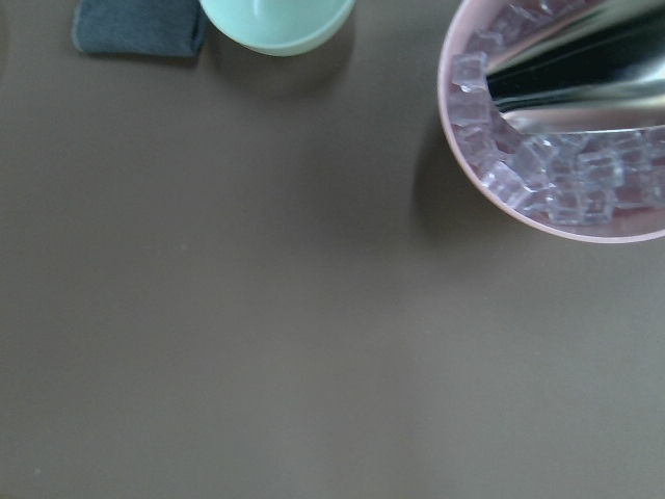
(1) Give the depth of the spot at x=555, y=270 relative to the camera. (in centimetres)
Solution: About 38.5 cm.
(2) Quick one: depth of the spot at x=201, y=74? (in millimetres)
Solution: About 437 mm.
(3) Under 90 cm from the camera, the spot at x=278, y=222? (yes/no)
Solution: Yes.
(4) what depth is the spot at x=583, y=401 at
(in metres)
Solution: About 0.378 m.
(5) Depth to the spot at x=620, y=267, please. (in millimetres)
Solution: About 378 mm.
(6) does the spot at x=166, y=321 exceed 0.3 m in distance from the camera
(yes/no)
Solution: Yes.
